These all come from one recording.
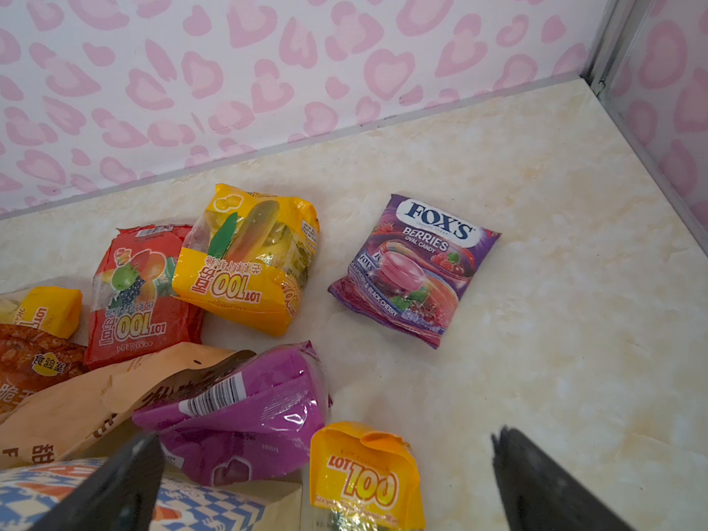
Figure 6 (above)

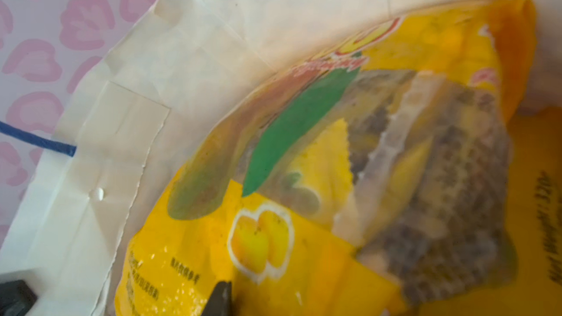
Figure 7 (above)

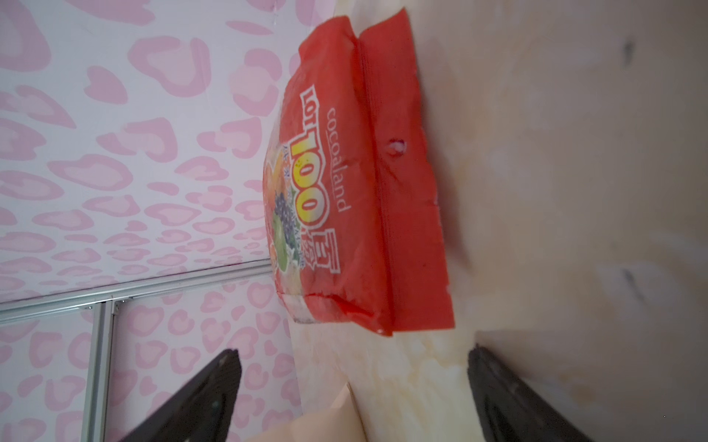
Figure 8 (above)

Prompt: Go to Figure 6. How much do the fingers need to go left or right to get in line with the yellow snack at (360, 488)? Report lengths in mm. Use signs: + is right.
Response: +22

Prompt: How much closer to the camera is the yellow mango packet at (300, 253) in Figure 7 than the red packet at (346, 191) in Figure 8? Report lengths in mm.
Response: 24

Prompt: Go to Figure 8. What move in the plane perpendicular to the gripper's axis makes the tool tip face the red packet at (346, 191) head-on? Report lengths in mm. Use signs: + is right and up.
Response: (-1, +54)

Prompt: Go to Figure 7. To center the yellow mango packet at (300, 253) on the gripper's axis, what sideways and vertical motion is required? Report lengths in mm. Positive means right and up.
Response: (+10, +30)

